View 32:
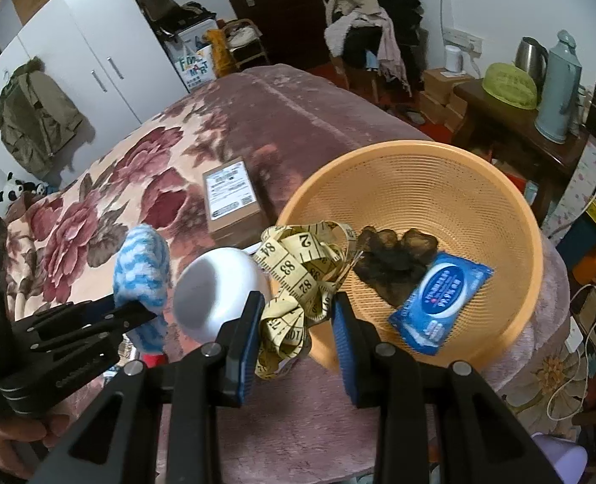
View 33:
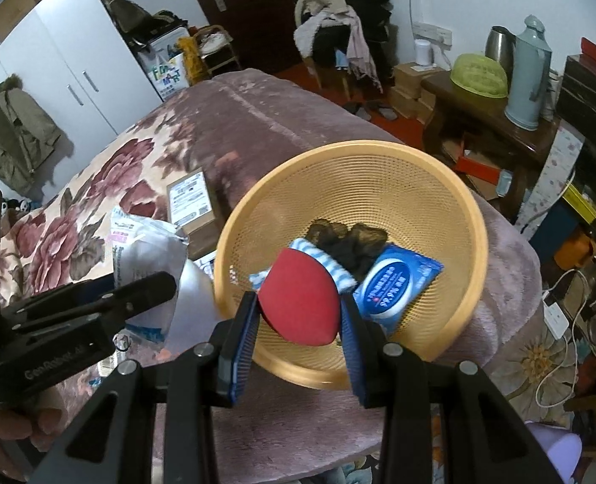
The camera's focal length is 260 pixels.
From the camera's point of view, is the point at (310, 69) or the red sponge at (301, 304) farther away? point at (310, 69)
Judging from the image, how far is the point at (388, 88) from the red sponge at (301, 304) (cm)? 170.5
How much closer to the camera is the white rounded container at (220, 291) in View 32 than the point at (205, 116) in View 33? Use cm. 49.5
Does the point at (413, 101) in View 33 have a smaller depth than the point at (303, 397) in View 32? No.
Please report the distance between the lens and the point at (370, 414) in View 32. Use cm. 23.2
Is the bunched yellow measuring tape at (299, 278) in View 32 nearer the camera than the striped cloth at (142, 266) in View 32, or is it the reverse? bunched yellow measuring tape
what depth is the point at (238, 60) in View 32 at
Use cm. 143.9
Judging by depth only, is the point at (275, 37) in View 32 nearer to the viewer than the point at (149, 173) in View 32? No.
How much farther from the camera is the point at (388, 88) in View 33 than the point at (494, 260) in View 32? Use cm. 113.2
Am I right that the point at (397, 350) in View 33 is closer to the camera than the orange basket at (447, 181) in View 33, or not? Yes.
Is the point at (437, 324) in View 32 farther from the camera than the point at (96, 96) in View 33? No.
